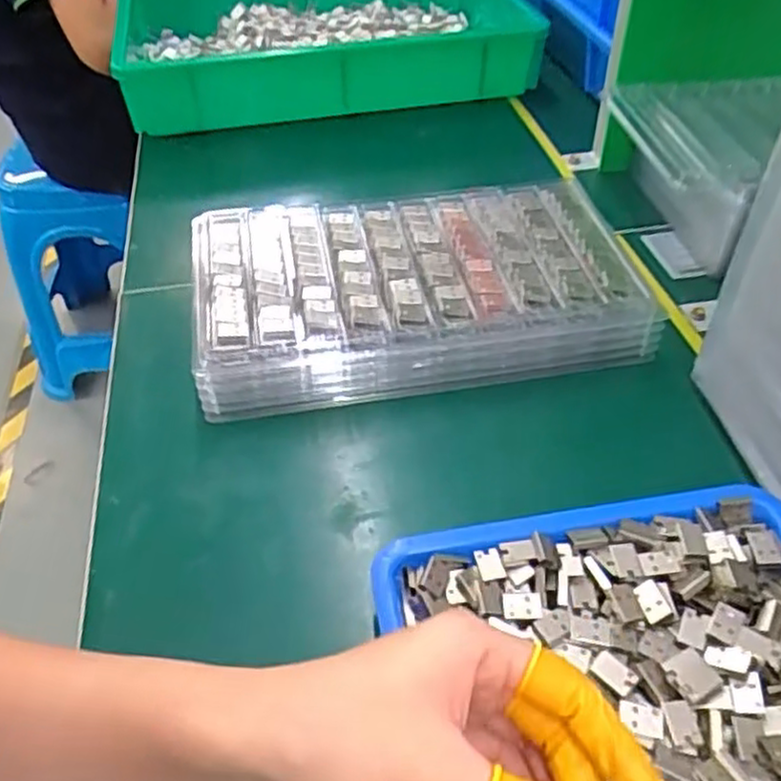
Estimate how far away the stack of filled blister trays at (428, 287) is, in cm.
51.6
